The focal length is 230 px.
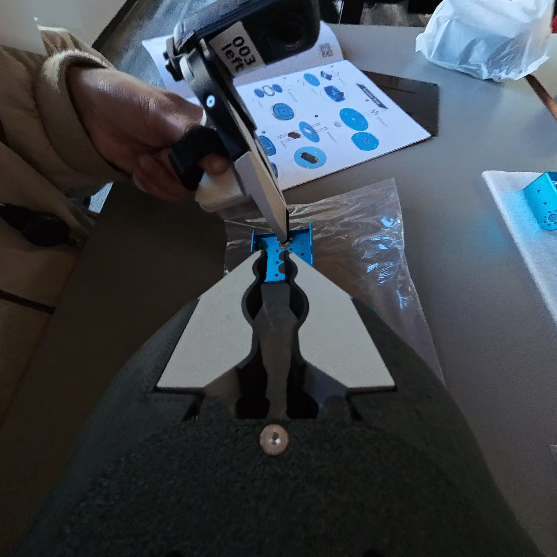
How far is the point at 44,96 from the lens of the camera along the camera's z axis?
184mm

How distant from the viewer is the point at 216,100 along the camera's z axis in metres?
0.148

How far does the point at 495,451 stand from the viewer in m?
0.165

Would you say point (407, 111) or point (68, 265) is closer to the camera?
point (68, 265)

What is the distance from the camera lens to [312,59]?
37.3cm

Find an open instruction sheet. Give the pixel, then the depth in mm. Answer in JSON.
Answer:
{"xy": [331, 120], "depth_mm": 319}

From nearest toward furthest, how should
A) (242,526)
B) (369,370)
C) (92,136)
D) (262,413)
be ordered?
1. (242,526)
2. (369,370)
3. (262,413)
4. (92,136)

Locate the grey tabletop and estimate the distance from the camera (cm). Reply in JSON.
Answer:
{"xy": [470, 301], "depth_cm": 21.4}

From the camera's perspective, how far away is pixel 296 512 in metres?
0.040

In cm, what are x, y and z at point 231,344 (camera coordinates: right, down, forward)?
(-1.5, 2.1, 7.6)

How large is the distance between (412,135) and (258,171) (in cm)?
27.0

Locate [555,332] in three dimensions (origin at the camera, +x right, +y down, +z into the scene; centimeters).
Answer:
(24.0, 4.6, 20.3)

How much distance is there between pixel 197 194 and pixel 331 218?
136mm

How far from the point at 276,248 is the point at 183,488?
14.7cm

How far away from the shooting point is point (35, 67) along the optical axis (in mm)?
184

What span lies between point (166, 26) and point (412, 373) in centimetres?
322.6

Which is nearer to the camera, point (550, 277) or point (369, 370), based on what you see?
point (369, 370)

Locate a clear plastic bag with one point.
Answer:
(355, 241)

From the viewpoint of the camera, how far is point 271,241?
0.179m

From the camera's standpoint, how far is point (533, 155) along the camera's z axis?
301 millimetres
